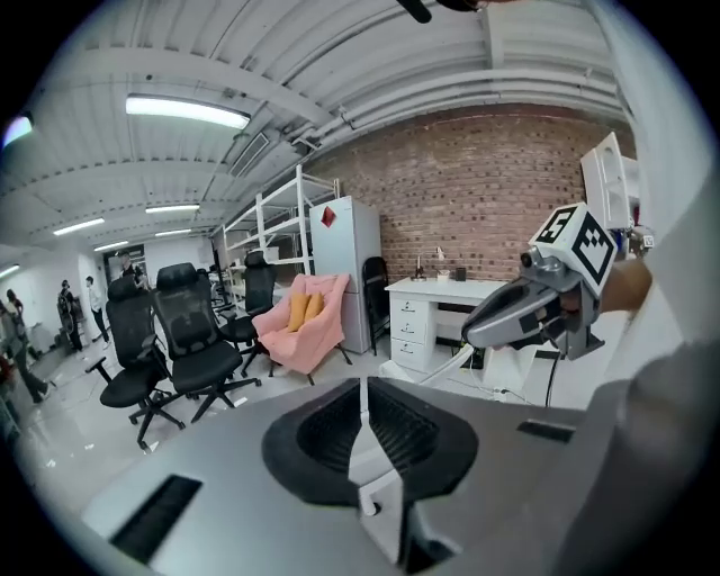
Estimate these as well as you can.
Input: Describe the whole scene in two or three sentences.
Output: A wide, fisheye view shows a large indoor workspace with a white ceiling, strip lights and a brick wall. Black office chairs, a pink armchair, a refrigerator and a white desk stand around the room, and several people are on the left in the background. Gripper parts fill the foreground, and another gripper-like device with black-and-white square markers is on the right.
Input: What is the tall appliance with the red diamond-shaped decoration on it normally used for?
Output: Keeping food and drinks cold
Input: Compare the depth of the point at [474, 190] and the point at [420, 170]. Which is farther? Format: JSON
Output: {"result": "point at [420, 170]"}
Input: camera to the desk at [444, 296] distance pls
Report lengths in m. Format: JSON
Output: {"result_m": 1.16}
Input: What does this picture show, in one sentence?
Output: It shows a fisheye view from a gripper of an open office-like room with chairs, a desk, a refrigerator and a brick wall.
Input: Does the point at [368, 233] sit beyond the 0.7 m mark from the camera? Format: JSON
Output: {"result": true}
